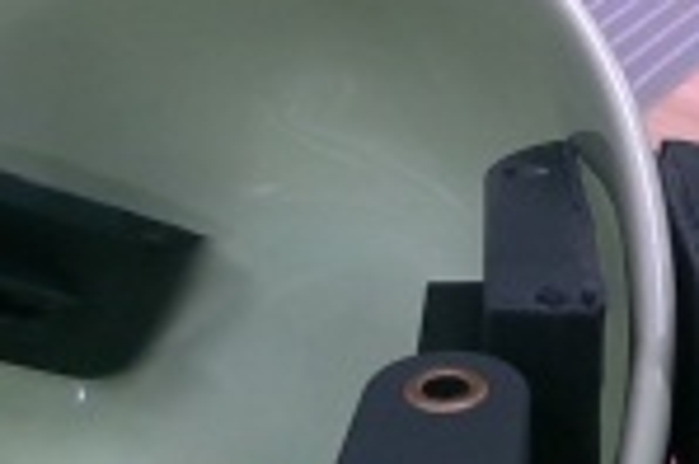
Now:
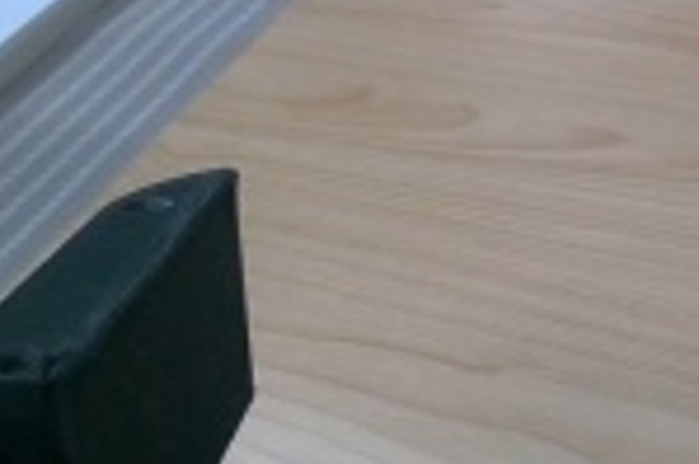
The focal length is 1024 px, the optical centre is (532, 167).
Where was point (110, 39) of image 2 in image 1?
hidden
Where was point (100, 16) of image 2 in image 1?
hidden
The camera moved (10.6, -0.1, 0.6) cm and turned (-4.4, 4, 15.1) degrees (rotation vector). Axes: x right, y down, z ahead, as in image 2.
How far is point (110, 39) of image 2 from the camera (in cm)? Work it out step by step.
In image 1: hidden, so can't triangulate
Depth: about 39.6 cm
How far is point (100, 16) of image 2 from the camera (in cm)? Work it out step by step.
In image 1: hidden, so can't triangulate
Depth: about 41.1 cm
